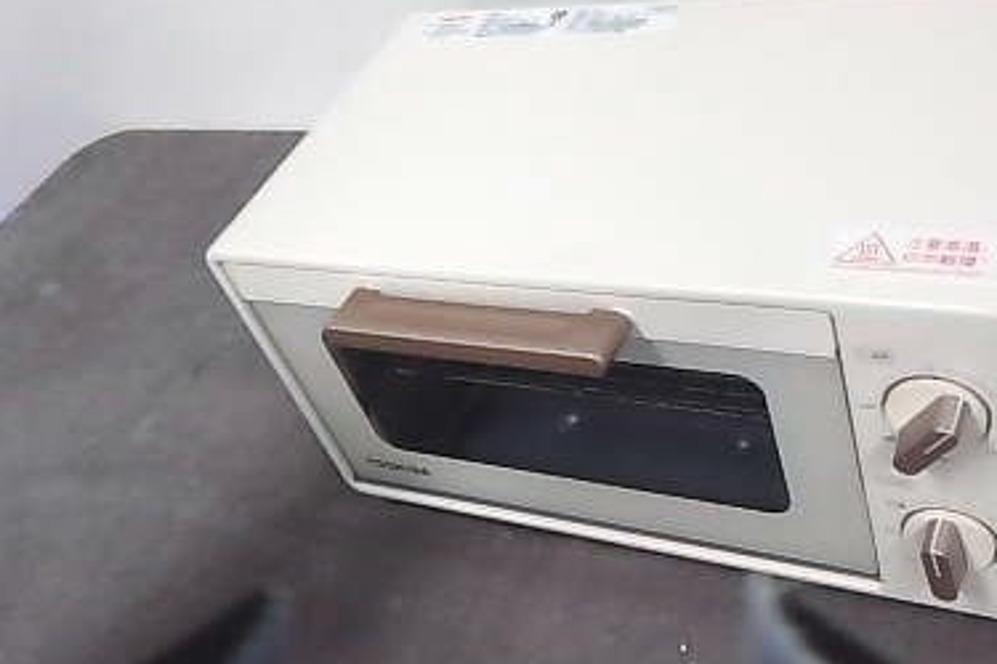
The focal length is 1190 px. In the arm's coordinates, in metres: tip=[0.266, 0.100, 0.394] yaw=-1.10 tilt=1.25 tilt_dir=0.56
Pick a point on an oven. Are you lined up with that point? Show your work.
Oven: at (708, 272)
Spot straight below the gripper: below the image
Error right in the image ≈ 0.030 m
Error up in the image ≈ 0.280 m
Image right, in the arm's axes = (cos(yaw), sin(yaw)) = (cos(-1.10), sin(-1.10)) = (0.454, -0.891)
Image up, in the arm's axes = (-sin(yaw), cos(yaw)) = (0.891, 0.454)
Move = error right * image right + error up * image up = 0.030 * (0.454, -0.891) + 0.280 * (0.891, 0.454) = (0.263, 0.100) m
New position = tip + move = (0.266, 0.100) + (0.263, 0.100) = (0.529, 0.200) m
Length of the move = sqrt(0.263^2 + 0.100^2) = 0.281 m
Lined up (within 0.02 m)? 0.281 >= 0.02, so no
